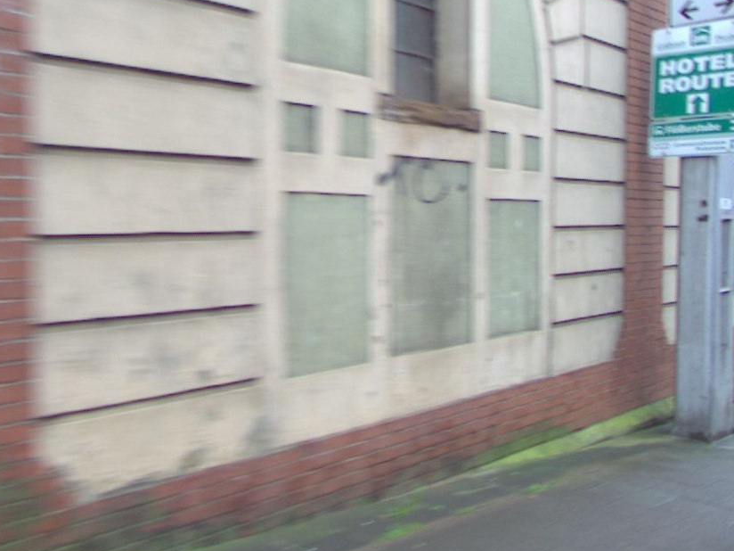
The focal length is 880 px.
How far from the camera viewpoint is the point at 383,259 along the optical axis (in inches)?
211

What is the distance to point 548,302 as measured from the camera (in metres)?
7.10

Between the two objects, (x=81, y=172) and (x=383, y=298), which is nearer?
(x=81, y=172)

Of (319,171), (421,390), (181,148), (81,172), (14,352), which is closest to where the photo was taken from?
(14,352)

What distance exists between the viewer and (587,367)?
760 centimetres

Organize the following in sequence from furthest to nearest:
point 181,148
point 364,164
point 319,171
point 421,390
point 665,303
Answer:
point 665,303
point 421,390
point 364,164
point 319,171
point 181,148

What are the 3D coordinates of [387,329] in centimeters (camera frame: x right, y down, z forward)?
(10, 31, 540)

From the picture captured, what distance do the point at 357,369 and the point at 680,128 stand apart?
4.34 metres

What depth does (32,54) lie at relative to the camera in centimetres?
333

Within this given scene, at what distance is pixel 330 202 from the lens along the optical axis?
496 cm

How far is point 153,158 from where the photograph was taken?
387 centimetres

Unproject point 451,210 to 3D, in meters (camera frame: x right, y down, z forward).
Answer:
(0.52, -0.40, 5.95)

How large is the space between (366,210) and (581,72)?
297cm

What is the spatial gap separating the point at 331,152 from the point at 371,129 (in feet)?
1.34

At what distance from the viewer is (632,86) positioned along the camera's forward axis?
324 inches

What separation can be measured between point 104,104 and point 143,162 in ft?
1.05

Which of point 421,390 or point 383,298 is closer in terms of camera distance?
point 383,298

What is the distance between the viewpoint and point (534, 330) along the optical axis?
693 cm

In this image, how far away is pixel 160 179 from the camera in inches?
155

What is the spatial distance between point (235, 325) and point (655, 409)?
541 centimetres

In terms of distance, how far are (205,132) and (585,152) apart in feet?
13.7

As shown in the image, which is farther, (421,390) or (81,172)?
(421,390)

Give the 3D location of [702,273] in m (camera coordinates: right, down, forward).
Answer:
(2.76, -0.02, 8.14)
